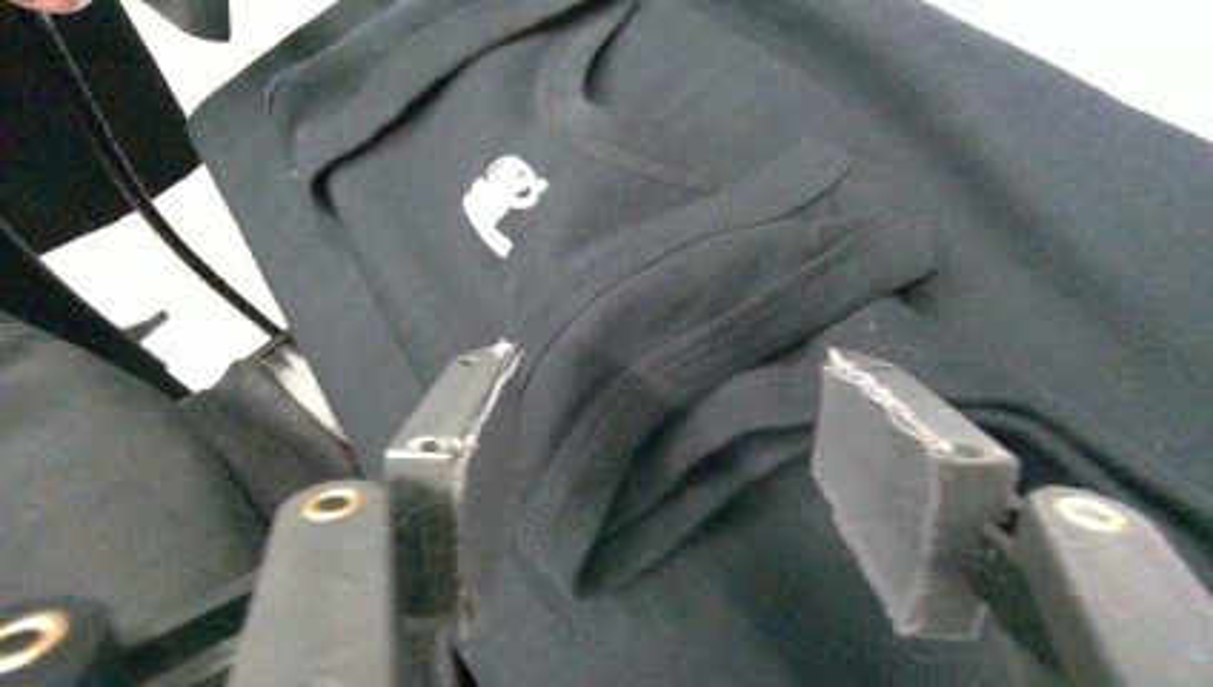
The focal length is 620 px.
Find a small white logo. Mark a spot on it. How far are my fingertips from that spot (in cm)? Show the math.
Where the fingertips would meet: at (654, 379), depth ≈ 11.2 cm
Small white logo: at (507, 193), depth ≈ 17.5 cm
Forward = object depth - fingertip depth = 17.5 - 11.2 = 6.3 cm
Right of the fingertips ≈ -3.6 cm
Down from the fingertips ≈ -4.9 cm
Straight-line distance = √(forward² + right² + down²) = √(6.3² + (-3.6)² + (-4.9)²) = 8.8 cm
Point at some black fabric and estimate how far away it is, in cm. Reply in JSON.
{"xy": [133, 528], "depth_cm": 20.8}
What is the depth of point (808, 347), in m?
0.136
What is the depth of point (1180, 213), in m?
0.140
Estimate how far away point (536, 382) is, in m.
0.138
